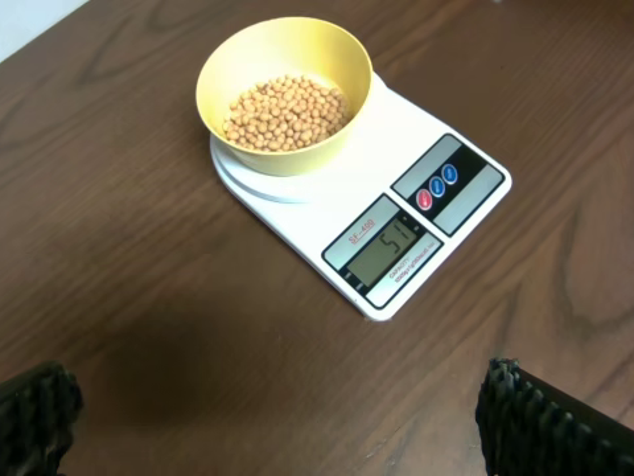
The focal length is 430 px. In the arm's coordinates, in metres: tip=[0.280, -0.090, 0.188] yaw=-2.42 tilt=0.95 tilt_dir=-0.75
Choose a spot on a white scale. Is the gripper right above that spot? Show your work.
White scale: pixel (374, 216)
Where the gripper would land: (321, 437)
Gap right in the image ≈ 0.043 m
Gap up in the image ≈ 0.140 m
Image right, in the arm's axes = (cos(yaw), sin(yaw)) = (cos(-2.42), sin(-2.42)) = (-0.751, -0.661)
Image up, in the arm's axes = (-sin(yaw), cos(yaw)) = (0.661, -0.751)
Move = gap right × image right + gap up × image up = 0.043 × (-0.751, -0.661) + 0.140 × (0.661, -0.751) = (0.060, -0.134) m
Goal = tip + move = (0.280, -0.090) + (0.060, -0.134) = (0.340, -0.224) m
Distance to move = √(0.060² + (-0.134)²) = 0.147 m
Lined up (within 0.02 m)? 0.147 ≥ 0.02, so no
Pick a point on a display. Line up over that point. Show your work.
Display: pixel (394, 239)
Where the gripper would land: (321, 437)
Gap right in the image ≈ 0.055 m
Gap up in the image ≈ 0.123 m
Image right, in the arm's axes = (cos(yaw), sin(yaw)) = (cos(-2.42), sin(-2.42)) = (-0.751, -0.661)
Image up, in the arm's axes = (-sin(yaw), cos(yaw)) = (0.661, -0.751)
Move = gap right × image right + gap up × image up = 0.055 × (-0.751, -0.661) + 0.123 × (0.661, -0.751) = (0.040, -0.129) m
Goal = tip + move = (0.280, -0.090) + (0.040, -0.129) = (0.320, -0.219) m
Distance to move = √(0.040² + (-0.129)²) = 0.135 m
Lined up already (within 0.02 m)? 0.135 ≥ 0.02, so no
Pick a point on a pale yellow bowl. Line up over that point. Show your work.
Pale yellow bowl: pixel (283, 46)
Where the gripper would land: (321, 437)
Gap right in the image ≈ -0.015 m
Gap up in the image ≈ 0.263 m
Image right, in the arm's axes = (cos(yaw), sin(yaw)) = (cos(-2.42), sin(-2.42)) = (-0.751, -0.661)
Image up, in the arm's axes = (-sin(yaw), cos(yaw)) = (0.661, -0.751)
Move = gap right × image right + gap up × image up = -0.015 × (-0.751, -0.661) + 0.263 × (0.661, -0.751) = (0.185, -0.188) m
Goal = tip + move = (0.280, -0.090) + (0.185, -0.188) = (0.465, -0.278) m
Distance to move = √(0.185² + (-0.188)²) = 0.264 m
Lined up already (within 0.02 m)? 0.264 ≥ 0.02, so no
